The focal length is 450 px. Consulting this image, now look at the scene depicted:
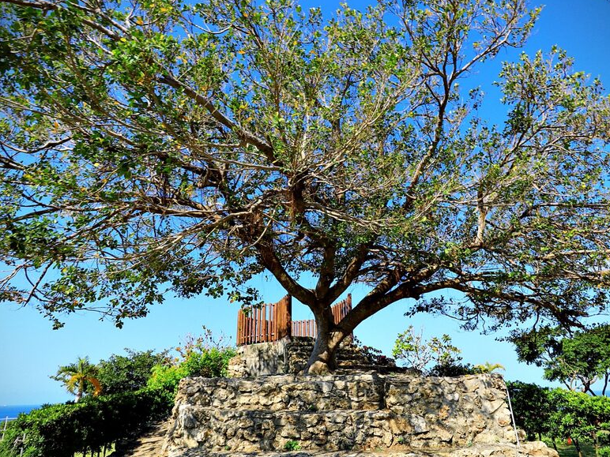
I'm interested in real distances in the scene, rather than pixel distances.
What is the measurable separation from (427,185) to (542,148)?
218cm

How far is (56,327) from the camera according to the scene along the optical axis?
6168mm

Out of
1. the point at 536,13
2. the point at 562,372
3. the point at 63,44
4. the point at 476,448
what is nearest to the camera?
the point at 63,44

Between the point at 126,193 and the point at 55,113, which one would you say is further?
the point at 126,193

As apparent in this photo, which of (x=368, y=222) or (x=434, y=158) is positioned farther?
(x=434, y=158)

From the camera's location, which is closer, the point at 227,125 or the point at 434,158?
the point at 227,125

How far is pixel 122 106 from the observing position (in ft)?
15.9

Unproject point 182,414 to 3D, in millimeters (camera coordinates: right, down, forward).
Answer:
(-1674, 2576, 6062)

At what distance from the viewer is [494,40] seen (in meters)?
7.46

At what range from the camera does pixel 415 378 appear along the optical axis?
6971 mm

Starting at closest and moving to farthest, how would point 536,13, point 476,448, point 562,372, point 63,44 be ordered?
point 63,44 → point 476,448 → point 536,13 → point 562,372

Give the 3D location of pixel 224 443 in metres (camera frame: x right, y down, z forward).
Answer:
(-1.07, 2.87, 5.81)

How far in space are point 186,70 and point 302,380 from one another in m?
4.67

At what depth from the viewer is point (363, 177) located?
22.6ft

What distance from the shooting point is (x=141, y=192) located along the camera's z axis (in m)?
5.86

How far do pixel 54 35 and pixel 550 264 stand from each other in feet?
22.7

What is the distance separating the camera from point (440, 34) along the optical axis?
23.2 ft

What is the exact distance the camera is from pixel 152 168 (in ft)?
19.2

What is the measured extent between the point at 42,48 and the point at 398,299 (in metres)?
6.88

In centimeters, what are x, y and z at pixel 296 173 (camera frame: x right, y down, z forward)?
(-10, -72, 607)

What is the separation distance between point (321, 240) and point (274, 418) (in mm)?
3230

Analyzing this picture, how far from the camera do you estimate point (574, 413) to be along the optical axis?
22.7 ft

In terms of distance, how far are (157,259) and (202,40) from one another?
2.86 meters
